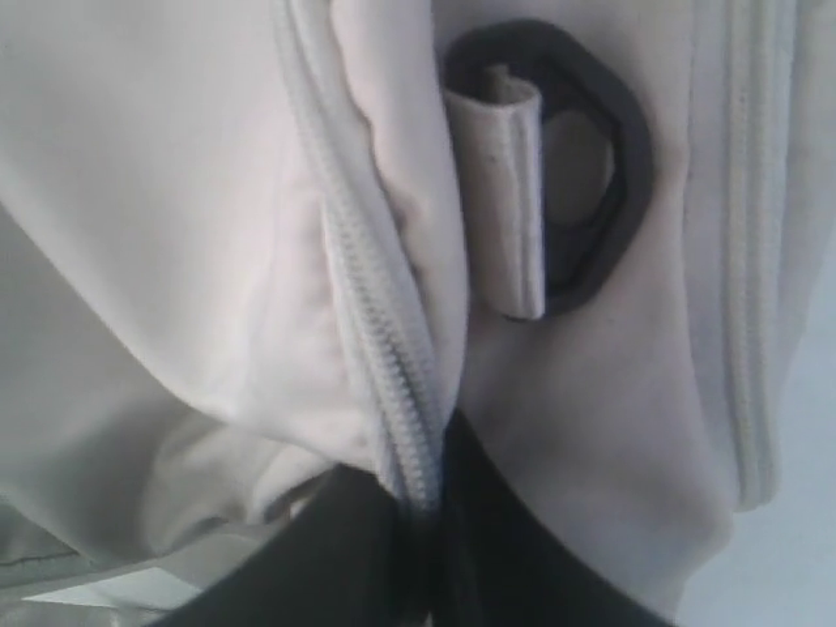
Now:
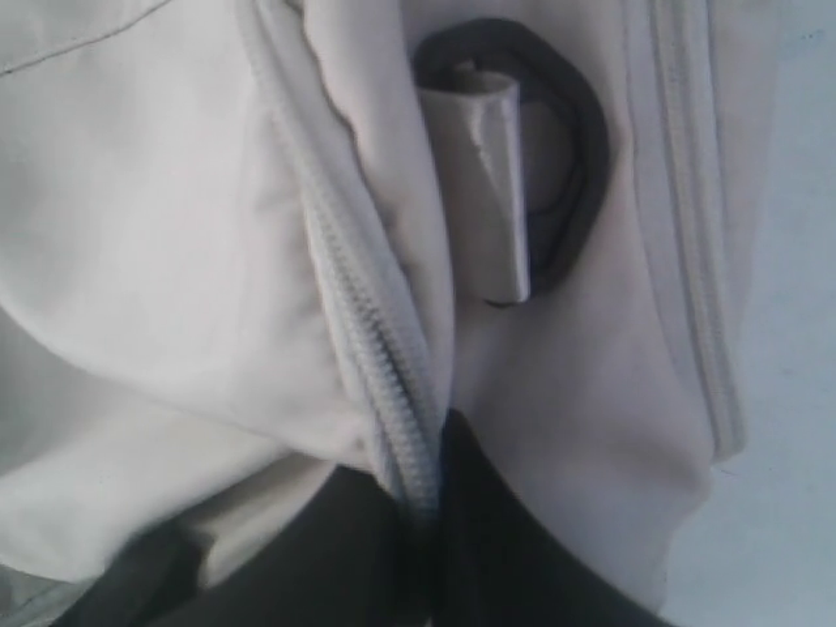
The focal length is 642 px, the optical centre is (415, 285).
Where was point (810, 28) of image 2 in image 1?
out of view
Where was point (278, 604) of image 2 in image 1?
on the gripper
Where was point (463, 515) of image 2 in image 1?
on the gripper
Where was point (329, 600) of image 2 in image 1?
on the gripper
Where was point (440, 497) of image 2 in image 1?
on the gripper
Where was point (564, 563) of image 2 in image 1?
on the gripper
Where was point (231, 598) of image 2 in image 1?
on the gripper
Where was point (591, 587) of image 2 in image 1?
on the gripper
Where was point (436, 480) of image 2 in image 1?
on the gripper
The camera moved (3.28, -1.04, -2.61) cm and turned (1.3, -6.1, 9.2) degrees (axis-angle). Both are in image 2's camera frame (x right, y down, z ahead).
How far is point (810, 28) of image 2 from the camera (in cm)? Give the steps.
Match in image 1: out of view, so can't triangulate
Estimated depth ≈ 25.9 cm
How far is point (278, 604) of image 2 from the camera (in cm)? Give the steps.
Match in image 1: it moves with the camera, so can't triangulate
Estimated depth ≈ 6.0 cm
